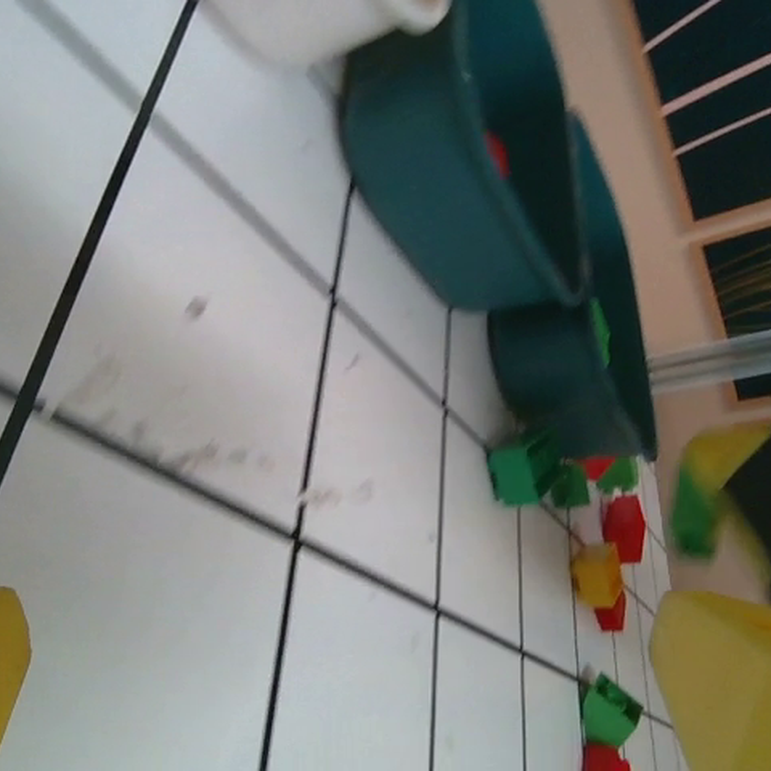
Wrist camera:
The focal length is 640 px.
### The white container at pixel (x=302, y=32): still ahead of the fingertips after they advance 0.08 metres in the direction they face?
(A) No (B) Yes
B

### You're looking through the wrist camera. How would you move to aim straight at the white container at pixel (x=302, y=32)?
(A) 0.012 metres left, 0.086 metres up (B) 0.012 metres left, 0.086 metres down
A

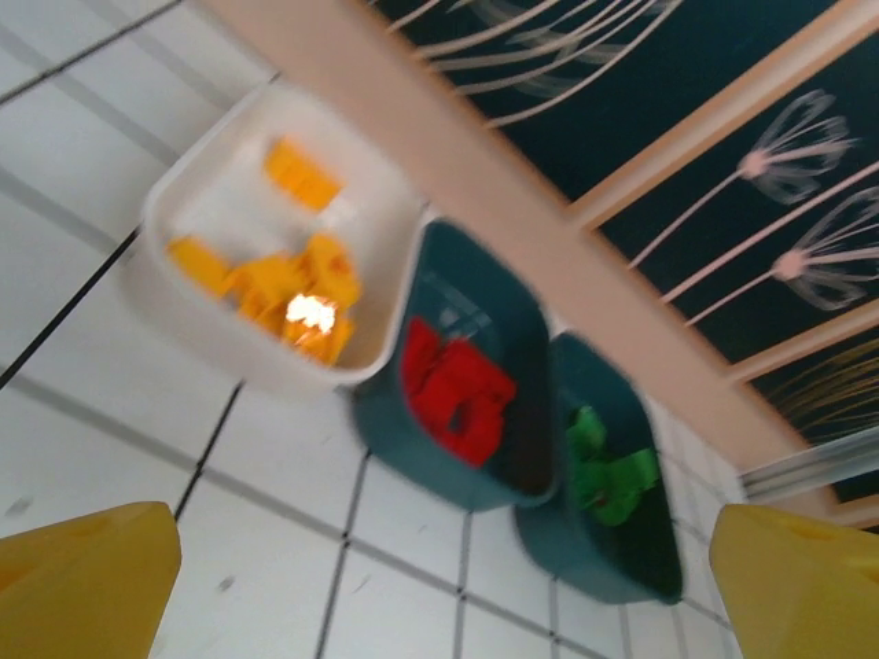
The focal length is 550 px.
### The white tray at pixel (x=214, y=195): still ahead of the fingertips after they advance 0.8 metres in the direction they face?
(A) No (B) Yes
A

